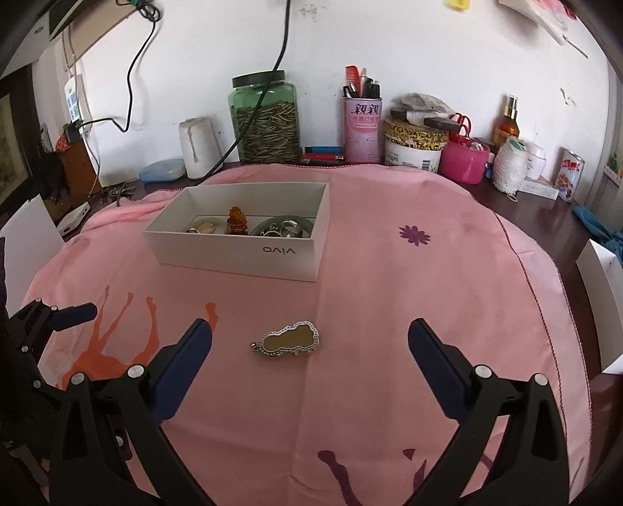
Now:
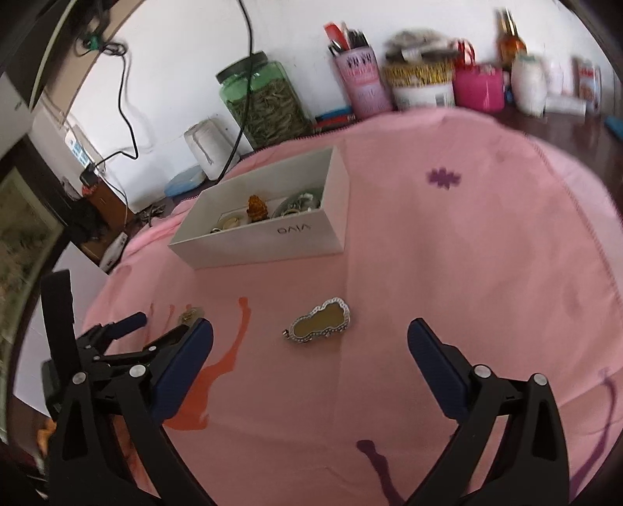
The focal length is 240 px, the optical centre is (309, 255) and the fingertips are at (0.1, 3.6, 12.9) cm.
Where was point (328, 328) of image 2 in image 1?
[298, 347]
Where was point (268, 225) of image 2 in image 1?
[254, 241]
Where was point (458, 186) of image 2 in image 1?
[426, 246]
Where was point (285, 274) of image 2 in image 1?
[257, 290]
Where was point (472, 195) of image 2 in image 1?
[437, 256]
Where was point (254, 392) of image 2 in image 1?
[216, 398]
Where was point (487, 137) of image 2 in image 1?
[460, 208]
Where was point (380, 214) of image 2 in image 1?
[354, 255]
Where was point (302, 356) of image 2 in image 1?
[269, 369]
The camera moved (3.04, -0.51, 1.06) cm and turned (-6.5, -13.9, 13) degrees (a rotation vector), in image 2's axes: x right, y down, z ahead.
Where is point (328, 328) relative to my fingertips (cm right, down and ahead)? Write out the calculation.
In image 1: (298, 347)
Lens distortion: small
Without the rotation = (298, 347) rotated by (6.5, 13.9, -13) degrees = (374, 313)
Parallax in x = 374 - 328 = 46 px
Pixels from centre = 374 - 309 = 65 px
Depth = (focal length · move right - pixels from centre · move ahead) / parallax = (240 · 3.04 - 65 · 1.06) / 46 = (729.6 - 68.9) / 46 = 660.7 / 46 = 14.4 cm
Right of the camera ≈ 1.2 cm
Down from the camera ≈ 4.6 cm
From the fingertips = (right, down, depth) - fingertips = (1.2, 4.6, 14.4) - (0.1, 3.6, 12.9) = (1.1, 1.0, 1.5) cm
Is that point where the fingertips would close? maybe
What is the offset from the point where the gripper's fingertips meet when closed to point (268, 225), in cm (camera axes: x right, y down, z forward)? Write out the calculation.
In image 1: (254, 241)
Lens distortion: small
Without the rotation = (254, 241) rotated by (6.5, 13.9, -13) degrees = (308, 220)
Parallax in x = 308 - 268 = 40 px
Pixels from centre = 308 - 309 = -1 px
Depth = (focal length · move right - pixels from centre · move ahead) / parallax = (240 · 3.04 - (-1) · 1.06) / 40 = (729.6 - (-1.06)) / 40 = 730.66 / 40 = 18.3 cm
Right of the camera = (x - centre x) · depth / focal length = (268 - 309) · 18.3 / 240 = -3.1 cm
Down from the camera = (y - centre y) · depth / focal length = (225 - 255) · 18.3 / 240 = -2.3 cm
From the fingertips = (right, down, depth) - fingertips = (-3.1, -2.3, 18.3) - (0.1, 3.6, 12.9) = (-3.2, -5.9, 5.4) cm
Is that point where the fingertips would close? no
